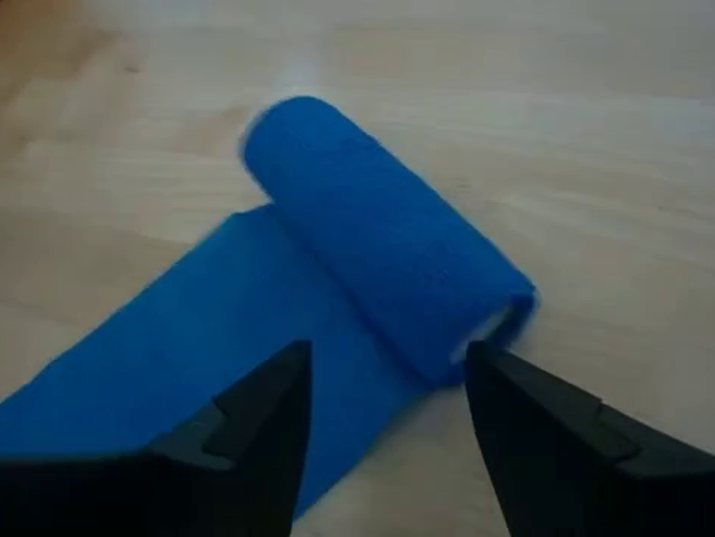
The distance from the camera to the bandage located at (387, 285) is 12.7 cm.
